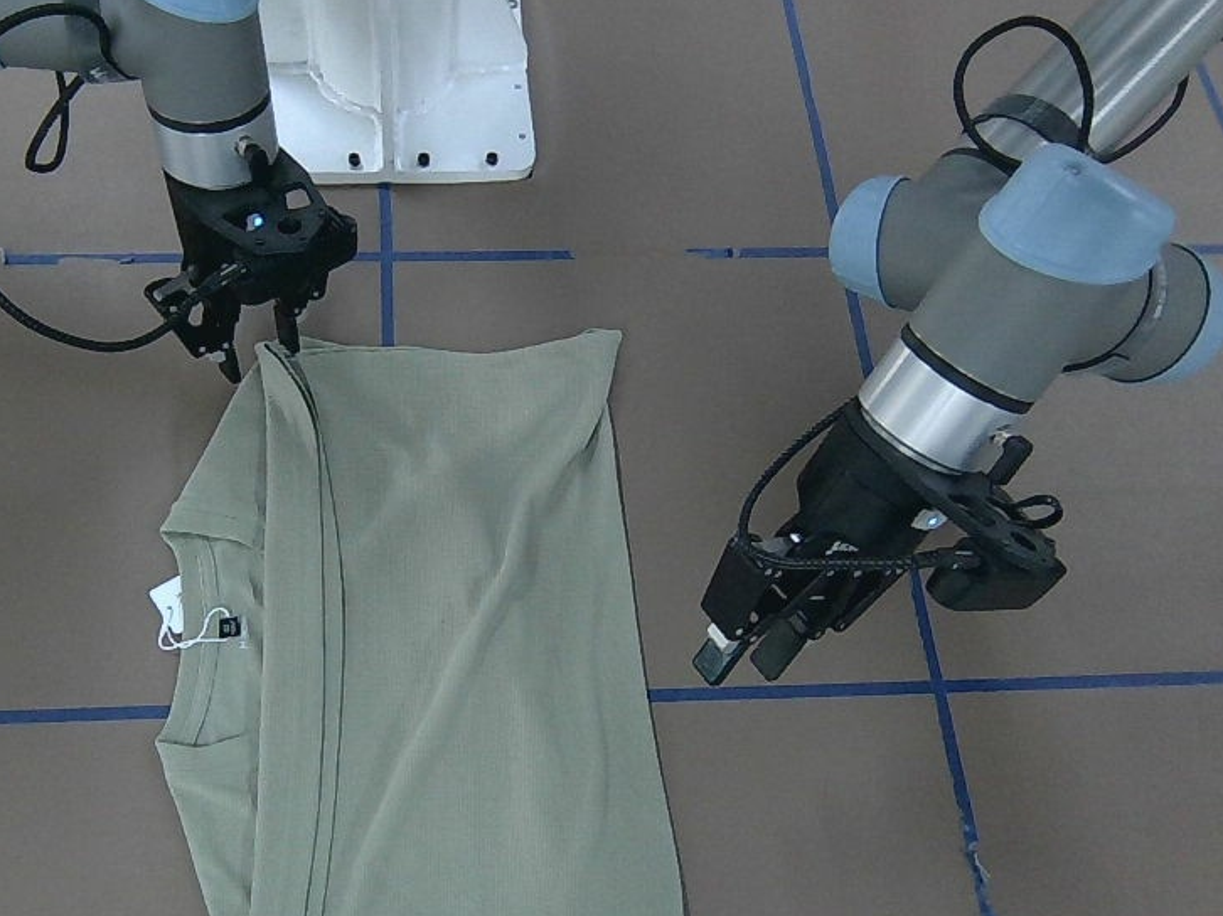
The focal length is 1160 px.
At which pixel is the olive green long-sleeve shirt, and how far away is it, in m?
(411, 743), 0.808 m
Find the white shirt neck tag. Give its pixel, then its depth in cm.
(167, 600), 85.4 cm
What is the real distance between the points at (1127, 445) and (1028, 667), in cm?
23.4
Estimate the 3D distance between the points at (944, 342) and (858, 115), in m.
0.619
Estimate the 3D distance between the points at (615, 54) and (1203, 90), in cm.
57.1
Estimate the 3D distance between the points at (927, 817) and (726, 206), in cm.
55.1
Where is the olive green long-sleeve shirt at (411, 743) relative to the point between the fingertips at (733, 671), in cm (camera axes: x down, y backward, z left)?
6.0, -9.6, 20.2
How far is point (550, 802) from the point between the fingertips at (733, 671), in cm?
16.9
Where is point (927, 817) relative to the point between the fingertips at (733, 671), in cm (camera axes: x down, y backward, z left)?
11.4, -10.4, -15.9
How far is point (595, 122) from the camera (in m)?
1.070
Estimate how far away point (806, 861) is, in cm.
80.4
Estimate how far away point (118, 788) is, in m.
0.804
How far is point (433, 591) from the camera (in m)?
0.872
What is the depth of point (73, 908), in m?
0.769
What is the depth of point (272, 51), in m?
1.044
